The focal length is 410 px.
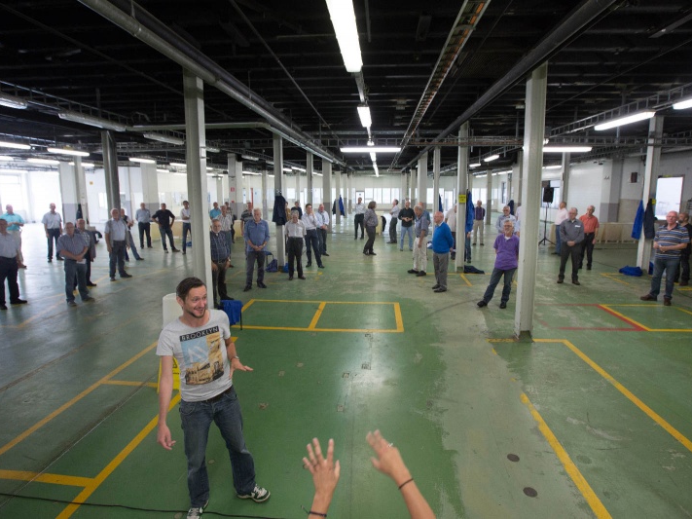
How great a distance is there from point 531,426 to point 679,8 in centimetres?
573

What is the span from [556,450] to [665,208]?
831 inches

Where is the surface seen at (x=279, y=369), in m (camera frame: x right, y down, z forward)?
(-0.90, 1.49, 5.49)

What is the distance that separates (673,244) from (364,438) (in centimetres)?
773

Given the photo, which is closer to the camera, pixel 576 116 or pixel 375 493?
pixel 375 493

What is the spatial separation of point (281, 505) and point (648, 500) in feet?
9.23

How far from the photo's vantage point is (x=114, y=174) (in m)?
12.9

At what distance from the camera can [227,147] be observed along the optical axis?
17556 millimetres

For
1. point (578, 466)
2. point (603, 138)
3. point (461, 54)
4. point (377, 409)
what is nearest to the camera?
point (578, 466)

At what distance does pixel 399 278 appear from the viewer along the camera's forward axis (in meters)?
11.3

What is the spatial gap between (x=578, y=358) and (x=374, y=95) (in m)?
7.77

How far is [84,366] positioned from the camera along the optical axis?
5.58m

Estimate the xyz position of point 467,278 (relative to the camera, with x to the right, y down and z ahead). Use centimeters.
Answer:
(331, 50, 1125)

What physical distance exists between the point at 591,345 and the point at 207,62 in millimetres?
7285

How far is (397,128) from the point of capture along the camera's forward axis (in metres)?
15.9

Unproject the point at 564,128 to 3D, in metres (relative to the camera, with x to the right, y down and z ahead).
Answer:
(8.02, -4.85, 15.31)

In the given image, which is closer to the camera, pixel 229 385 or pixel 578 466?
pixel 229 385

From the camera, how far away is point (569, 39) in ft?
15.8

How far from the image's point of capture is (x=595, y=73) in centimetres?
859

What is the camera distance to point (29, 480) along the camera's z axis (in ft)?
10.9

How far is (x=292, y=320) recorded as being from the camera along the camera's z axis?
7.52 metres

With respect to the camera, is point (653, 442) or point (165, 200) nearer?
point (653, 442)

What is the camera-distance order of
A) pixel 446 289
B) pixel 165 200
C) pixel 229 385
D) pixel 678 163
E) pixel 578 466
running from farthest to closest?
pixel 165 200 → pixel 678 163 → pixel 446 289 → pixel 578 466 → pixel 229 385
